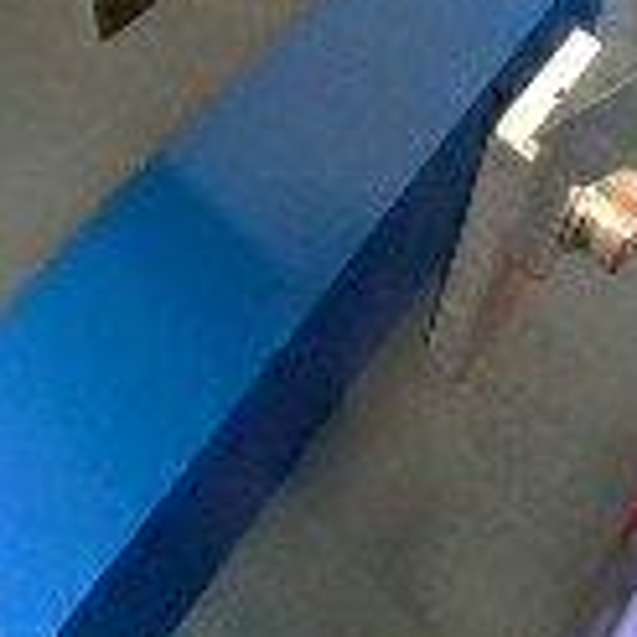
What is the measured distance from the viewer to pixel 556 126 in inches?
4.37

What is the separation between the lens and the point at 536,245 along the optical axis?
12.4cm

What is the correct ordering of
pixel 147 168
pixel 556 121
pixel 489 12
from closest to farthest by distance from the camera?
1. pixel 556 121
2. pixel 147 168
3. pixel 489 12

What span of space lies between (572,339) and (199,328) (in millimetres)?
87

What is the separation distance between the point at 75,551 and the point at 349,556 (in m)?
0.058

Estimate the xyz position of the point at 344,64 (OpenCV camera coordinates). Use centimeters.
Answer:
(0.5, -3.6, 15.4)

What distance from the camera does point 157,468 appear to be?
0.114m

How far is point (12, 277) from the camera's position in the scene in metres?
0.171

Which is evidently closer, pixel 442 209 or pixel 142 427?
pixel 142 427

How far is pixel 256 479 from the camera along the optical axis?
141 mm

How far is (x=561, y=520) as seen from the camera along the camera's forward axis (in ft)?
0.514

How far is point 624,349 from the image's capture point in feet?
0.575

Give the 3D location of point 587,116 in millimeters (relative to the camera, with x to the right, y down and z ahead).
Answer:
(34, -20, 108)

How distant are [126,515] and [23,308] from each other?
0.107 ft

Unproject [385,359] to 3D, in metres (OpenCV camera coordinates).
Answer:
(0.013, 0.006, 0.169)

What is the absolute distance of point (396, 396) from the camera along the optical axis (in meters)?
0.166

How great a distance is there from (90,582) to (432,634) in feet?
0.213

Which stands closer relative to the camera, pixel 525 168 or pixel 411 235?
pixel 525 168

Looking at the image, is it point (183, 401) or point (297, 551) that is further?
point (297, 551)

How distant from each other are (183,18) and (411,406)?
104mm

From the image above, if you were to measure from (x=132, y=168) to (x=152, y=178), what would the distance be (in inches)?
2.08

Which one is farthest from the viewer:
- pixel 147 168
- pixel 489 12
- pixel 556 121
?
pixel 489 12

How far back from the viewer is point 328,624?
14.3 cm
